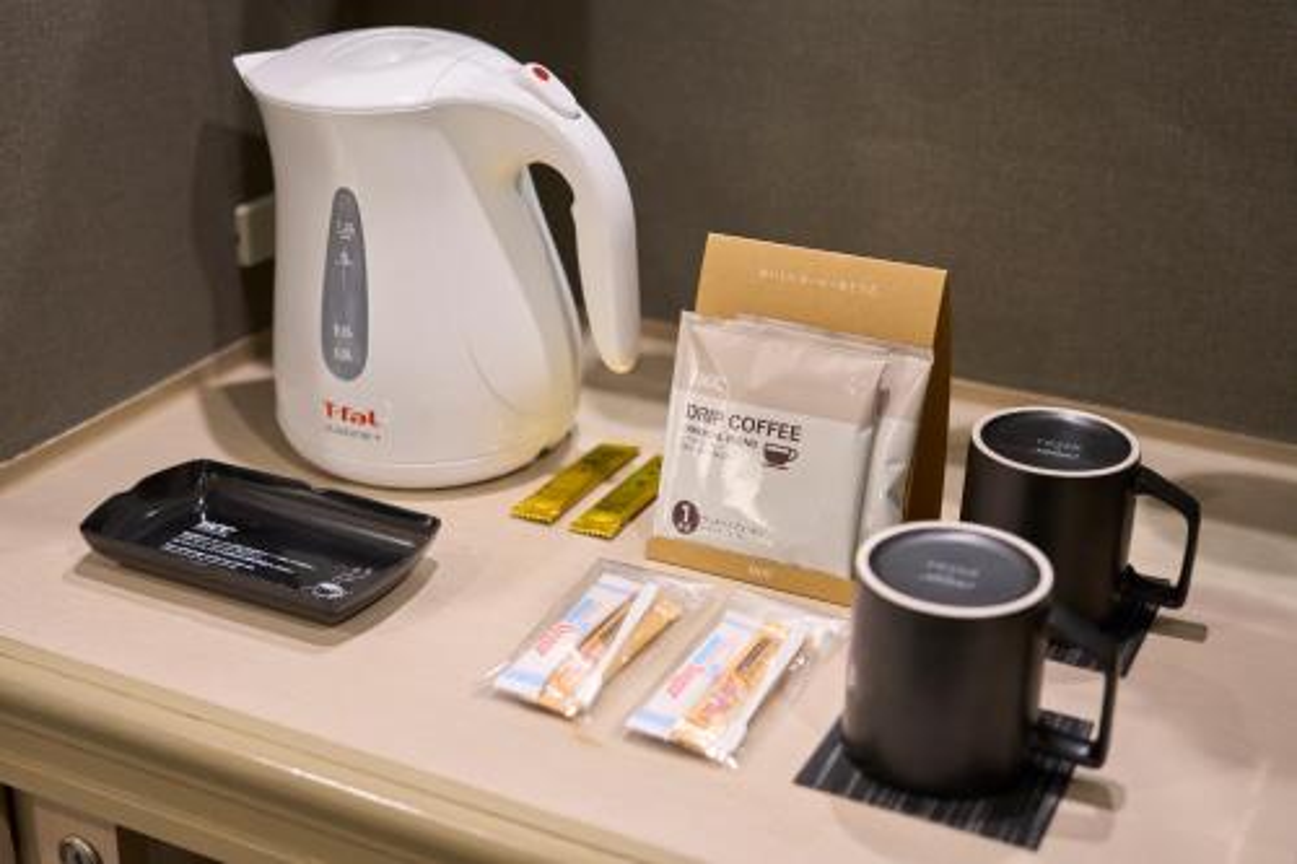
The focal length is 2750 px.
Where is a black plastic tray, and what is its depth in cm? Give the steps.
Pixel: (260, 538)
Edges: (86, 517), (418, 559)
Apparent size = √((418 - 86)² + (559 - 517)²) = 335 px
Actual size ≈ 15.0 cm
Depth = focal length × actual size / apparent size = 2750 × 15.0 / 335 = 123.1 cm
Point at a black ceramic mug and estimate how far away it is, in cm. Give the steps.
Pixel: (958, 660)
Edges: (932, 522), (984, 792)
Apparent size = √((984 - 932)² + (792 - 522)²) = 275 px
Actual size ≈ 10.6 cm
Depth = focal length × actual size / apparent size = 2750 × 10.6 / 275 = 106.0 cm
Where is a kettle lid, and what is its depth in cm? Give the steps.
Pixel: (364, 68)
Edges: (247, 84), (507, 55)
Apparent size = √((507 - 247)² + (84 - 55)²) = 262 px
Actual size ≈ 11.6 cm
Depth = focal length × actual size / apparent size = 2750 × 11.6 / 262 = 121.8 cm
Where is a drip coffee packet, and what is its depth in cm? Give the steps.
Pixel: (769, 442)
Edges: (766, 323), (771, 559)
Apparent size = √((771 - 766)² + (559 - 323)²) = 236 px
Actual size ≈ 10.3 cm
Depth = focal length × actual size / apparent size = 2750 × 10.3 / 236 = 120.0 cm
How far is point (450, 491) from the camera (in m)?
1.28
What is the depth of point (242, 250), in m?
1.41
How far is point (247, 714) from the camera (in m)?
1.12
